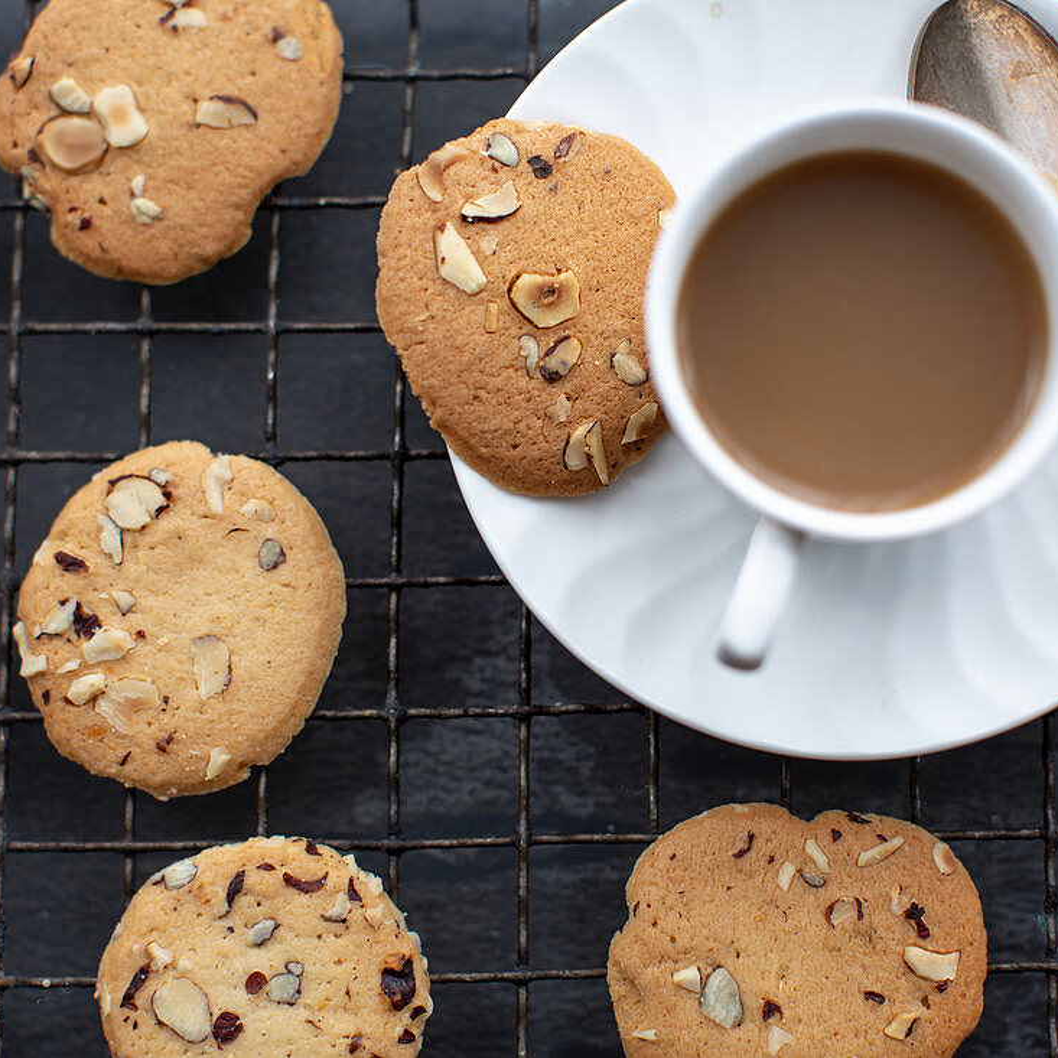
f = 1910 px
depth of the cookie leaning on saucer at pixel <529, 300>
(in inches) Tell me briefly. Measured from the camera, the cookie leaning on saucer at pixel <529, 300> is 13.9in away.
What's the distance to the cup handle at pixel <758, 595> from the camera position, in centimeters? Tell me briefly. In this image, the depth of the cup handle at pixel <758, 595> is roughly 30.1cm.
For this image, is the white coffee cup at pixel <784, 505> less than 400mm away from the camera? yes
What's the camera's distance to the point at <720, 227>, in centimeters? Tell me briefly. The z-distance from the camera to the point at <720, 227> is 32.8cm.
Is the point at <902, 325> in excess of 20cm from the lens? yes
